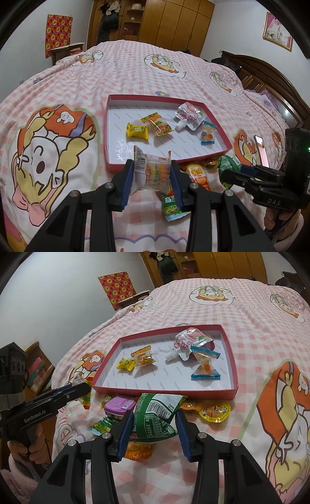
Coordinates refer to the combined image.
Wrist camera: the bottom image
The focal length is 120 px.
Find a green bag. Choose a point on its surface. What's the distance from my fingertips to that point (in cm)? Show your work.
Where the fingertips would meet: at (156, 415), depth ≈ 12.9 cm
Green bag: at (157, 419), depth ≈ 10.3 cm
Forward = object depth - fingertip depth = 10.3 - 12.9 = -2.6 cm
Right of the fingertips ≈ 0.0 cm
Down from the fingertips ≈ -0.4 cm
Straight-line distance = √(forward² + right² + down²) = √((-2.6)² + 0.0² + (-0.4)²) = 2.6 cm
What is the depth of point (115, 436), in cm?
7.6
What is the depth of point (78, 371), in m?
0.344
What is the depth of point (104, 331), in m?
0.560
